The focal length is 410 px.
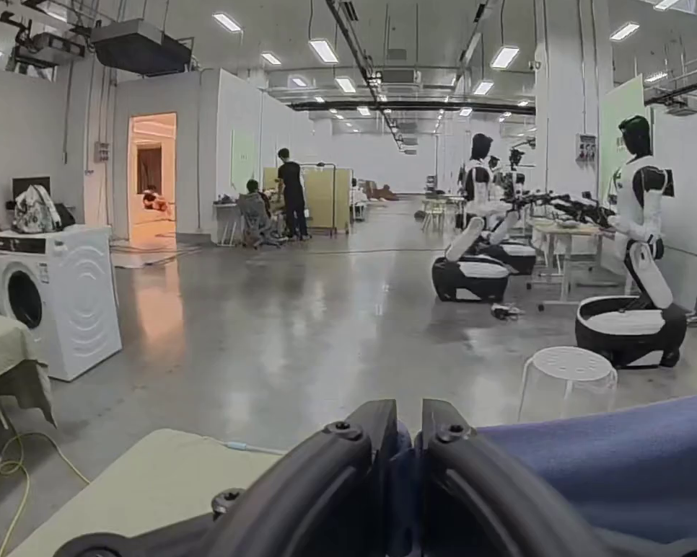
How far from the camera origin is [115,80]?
6.494 metres

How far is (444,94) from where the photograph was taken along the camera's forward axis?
24.958 ft

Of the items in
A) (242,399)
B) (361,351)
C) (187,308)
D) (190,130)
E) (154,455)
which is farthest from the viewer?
(190,130)

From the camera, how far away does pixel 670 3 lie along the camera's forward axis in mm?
4710

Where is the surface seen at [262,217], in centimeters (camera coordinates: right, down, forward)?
(-140.7, -95.4, 651.7)

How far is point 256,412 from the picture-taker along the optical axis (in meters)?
1.990

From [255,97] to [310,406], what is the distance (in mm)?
7076

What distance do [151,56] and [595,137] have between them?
7.090 metres

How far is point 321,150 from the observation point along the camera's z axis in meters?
7.783

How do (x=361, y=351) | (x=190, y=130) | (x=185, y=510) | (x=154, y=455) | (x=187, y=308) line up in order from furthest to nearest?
1. (x=190, y=130)
2. (x=187, y=308)
3. (x=361, y=351)
4. (x=154, y=455)
5. (x=185, y=510)

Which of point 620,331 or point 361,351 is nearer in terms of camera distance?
point 620,331

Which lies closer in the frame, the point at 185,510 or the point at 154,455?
the point at 185,510

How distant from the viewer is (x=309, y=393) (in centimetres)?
219.4

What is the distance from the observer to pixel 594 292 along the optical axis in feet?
12.173

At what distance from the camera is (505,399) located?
79.47 inches

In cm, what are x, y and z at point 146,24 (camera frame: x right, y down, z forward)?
(-323.8, -370.9, 499.7)

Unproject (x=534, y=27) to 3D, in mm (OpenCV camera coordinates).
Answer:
(3065, -4254, 5533)

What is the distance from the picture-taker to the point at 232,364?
254.8cm

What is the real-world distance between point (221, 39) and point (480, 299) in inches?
300.61

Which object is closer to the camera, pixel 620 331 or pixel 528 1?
pixel 620 331

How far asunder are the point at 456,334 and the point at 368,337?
0.660m

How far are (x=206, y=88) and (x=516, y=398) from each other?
6.827 metres

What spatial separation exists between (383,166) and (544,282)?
4.376 metres
